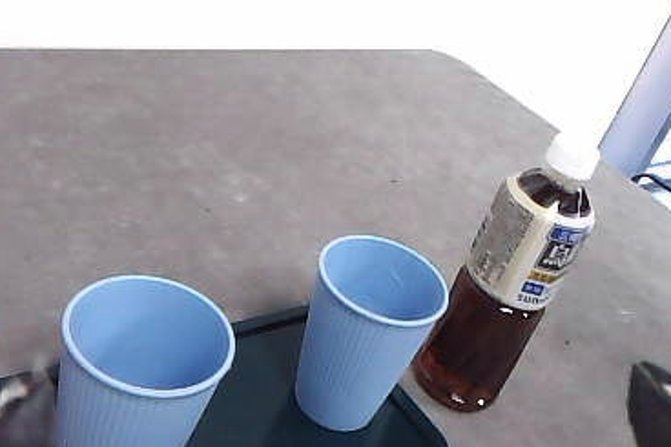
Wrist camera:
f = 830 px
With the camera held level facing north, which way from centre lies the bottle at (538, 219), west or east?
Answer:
East.
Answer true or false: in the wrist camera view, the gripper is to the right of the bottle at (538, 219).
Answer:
False.
